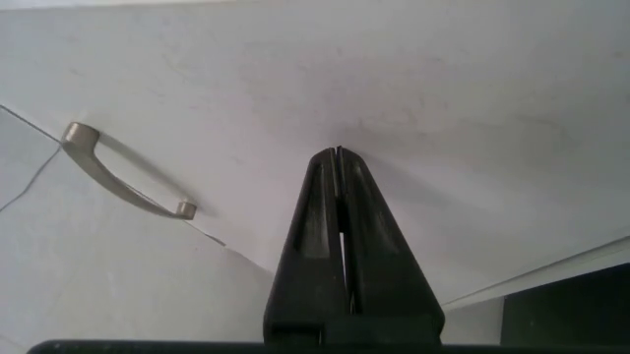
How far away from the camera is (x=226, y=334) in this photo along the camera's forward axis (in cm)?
75.0

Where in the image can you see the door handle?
[119,187]

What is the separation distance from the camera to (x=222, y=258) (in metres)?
0.850

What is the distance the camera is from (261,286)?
796 millimetres

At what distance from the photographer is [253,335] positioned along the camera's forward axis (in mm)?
743
